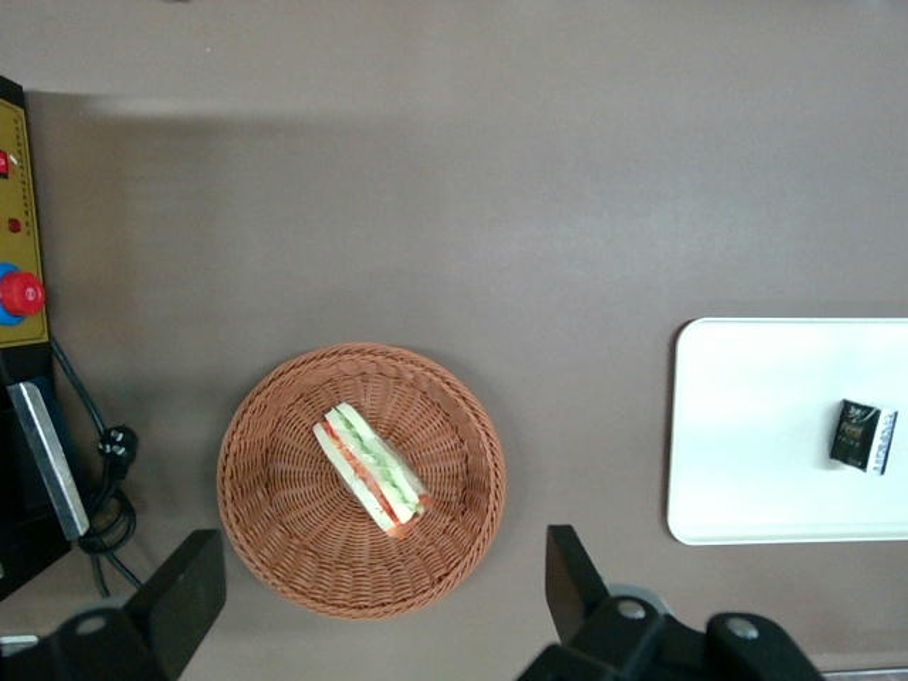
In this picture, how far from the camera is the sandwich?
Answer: About 527 millimetres from the camera.
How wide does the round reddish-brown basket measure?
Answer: Roughly 290 millimetres.
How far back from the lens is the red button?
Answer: 506 millimetres from the camera.
